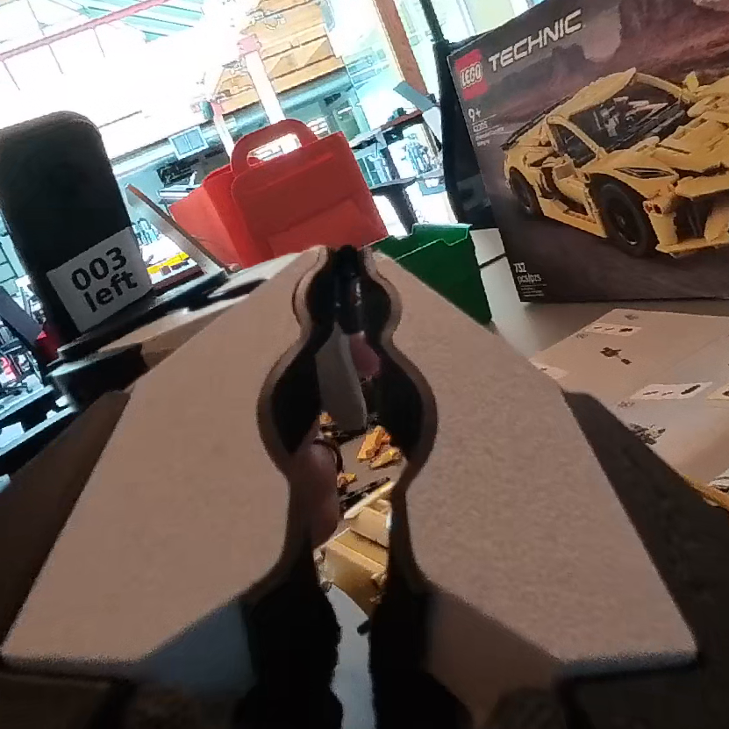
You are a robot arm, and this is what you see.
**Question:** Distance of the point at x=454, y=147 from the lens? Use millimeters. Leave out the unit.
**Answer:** 1869

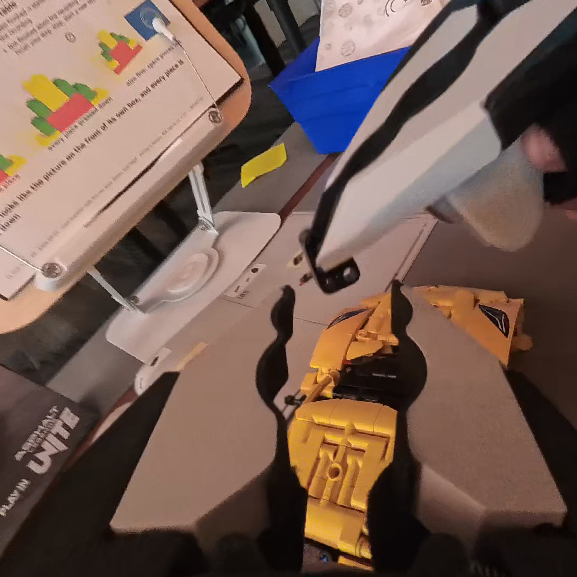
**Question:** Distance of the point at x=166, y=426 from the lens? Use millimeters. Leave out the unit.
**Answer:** 81

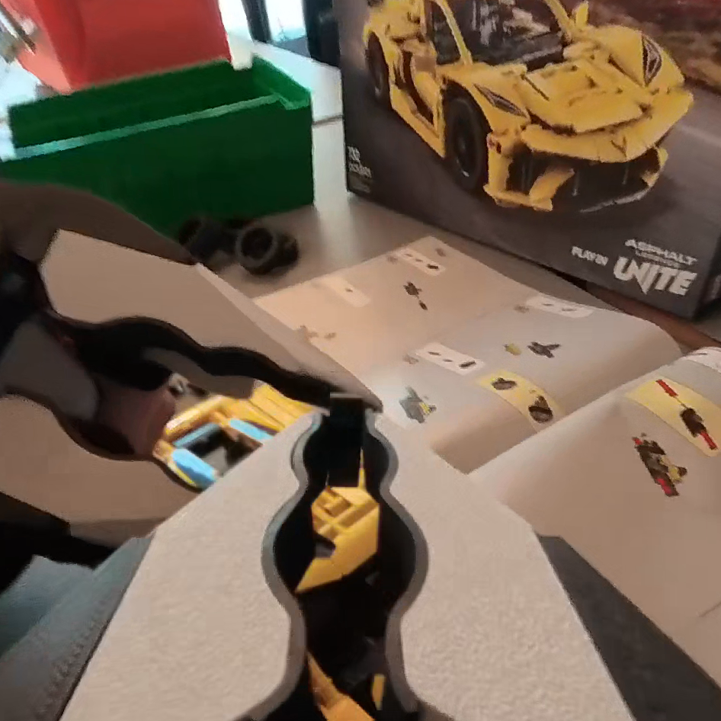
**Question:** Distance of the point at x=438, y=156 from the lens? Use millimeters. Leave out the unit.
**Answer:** 569

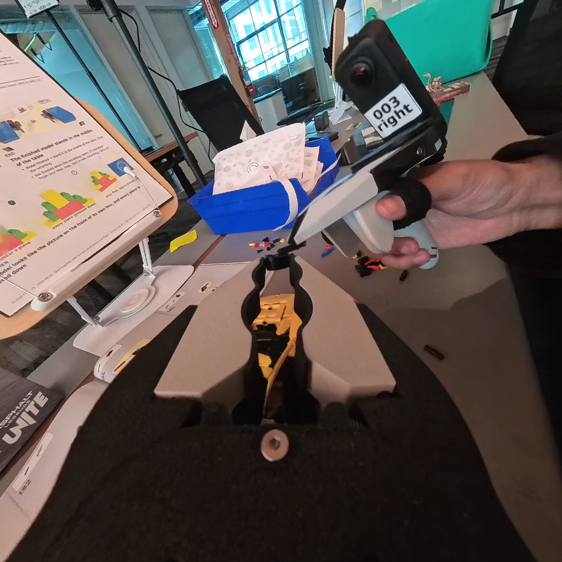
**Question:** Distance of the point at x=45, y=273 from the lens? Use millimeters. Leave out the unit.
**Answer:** 301

